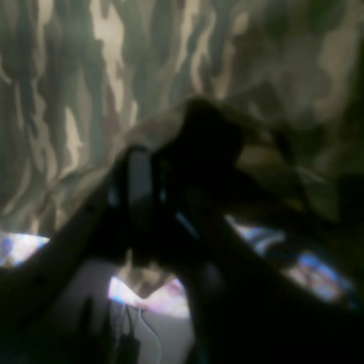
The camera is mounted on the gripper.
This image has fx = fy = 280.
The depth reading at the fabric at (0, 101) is 9.0 inches.
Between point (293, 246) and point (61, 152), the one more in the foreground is point (293, 246).
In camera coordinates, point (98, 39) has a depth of 7.7 inches.
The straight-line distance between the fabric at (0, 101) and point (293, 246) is 10.2 inches.
